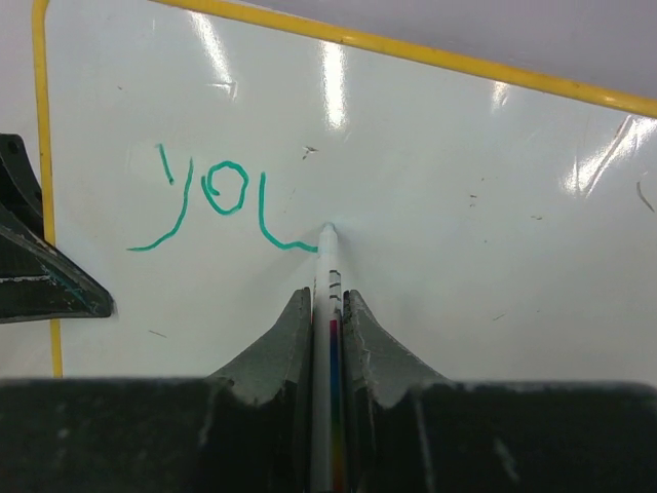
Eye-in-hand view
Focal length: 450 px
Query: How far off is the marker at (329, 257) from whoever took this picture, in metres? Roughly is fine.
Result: 0.17
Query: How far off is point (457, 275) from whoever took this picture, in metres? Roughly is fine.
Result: 0.19
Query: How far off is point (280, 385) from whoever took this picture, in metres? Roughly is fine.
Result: 0.07
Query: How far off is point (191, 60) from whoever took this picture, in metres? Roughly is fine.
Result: 0.19
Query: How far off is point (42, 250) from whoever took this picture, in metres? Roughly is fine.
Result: 0.24
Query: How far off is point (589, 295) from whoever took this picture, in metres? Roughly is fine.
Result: 0.18
